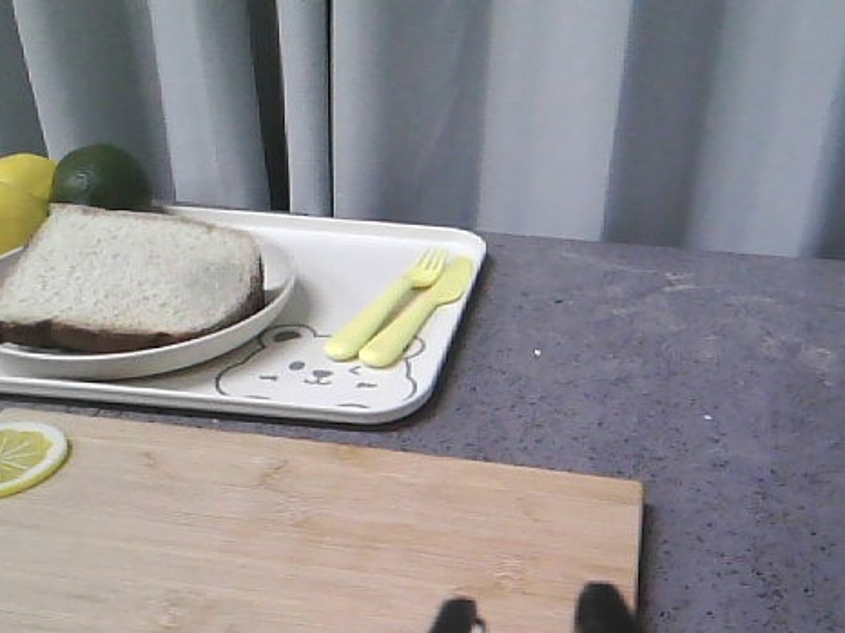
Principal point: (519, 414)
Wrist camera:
Query: Please provide the camera-relative position of the top bread slice as an (x, y, z) triple in cm, using the convention x right, y down, z forward.
Result: (-23.8, -7.6, 51.4)
